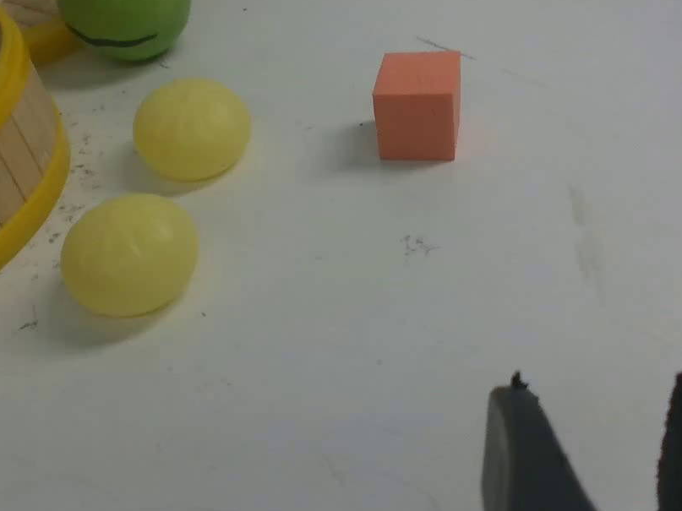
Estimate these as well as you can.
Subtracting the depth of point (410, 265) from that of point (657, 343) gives -41 mm.
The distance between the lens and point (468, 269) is 298 mm.
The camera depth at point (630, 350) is 262 mm.
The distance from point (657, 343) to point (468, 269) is 70 mm.
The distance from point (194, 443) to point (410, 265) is 107 mm.
